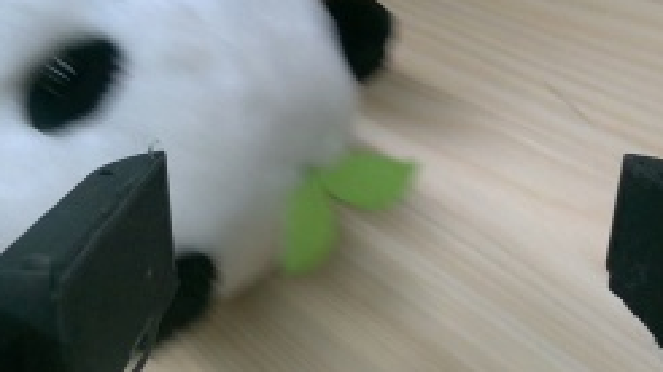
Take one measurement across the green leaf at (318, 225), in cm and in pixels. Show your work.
True size ≈ 1.4 cm
Endpoints: (287, 225), (335, 225)
Size in pixels = 335 − 287 = 48 px
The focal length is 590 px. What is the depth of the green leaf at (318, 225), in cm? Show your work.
Distance from the camera = focal length × true size ÷ size in pixels = 590 × 1.4 ÷ 48 = 17.2 cm
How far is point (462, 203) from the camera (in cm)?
21.1
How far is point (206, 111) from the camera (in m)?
0.142
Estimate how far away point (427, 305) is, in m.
0.192
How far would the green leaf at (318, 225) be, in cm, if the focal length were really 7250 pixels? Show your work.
Distance from the camera = focal length × true size ÷ size in pixels = 7250 × 1.4 ÷ 48 = 211.5 cm
